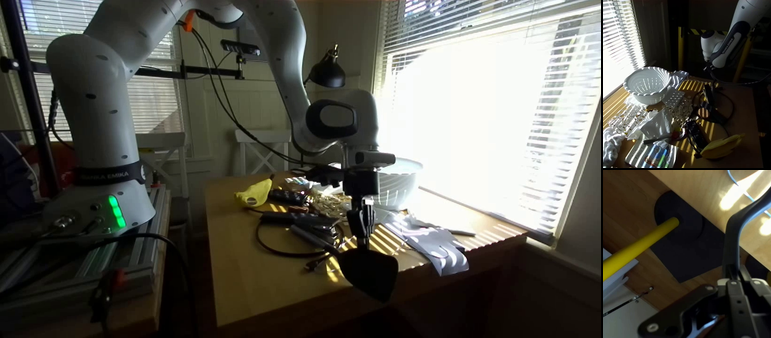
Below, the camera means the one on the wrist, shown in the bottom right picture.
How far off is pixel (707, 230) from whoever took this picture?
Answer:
About 109.9 cm
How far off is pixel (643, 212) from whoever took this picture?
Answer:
About 125.2 cm
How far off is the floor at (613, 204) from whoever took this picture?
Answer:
About 133.7 cm
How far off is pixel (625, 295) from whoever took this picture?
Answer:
About 172.2 cm
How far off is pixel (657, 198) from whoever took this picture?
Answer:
About 114.4 cm
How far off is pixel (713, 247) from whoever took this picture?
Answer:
About 114.8 cm
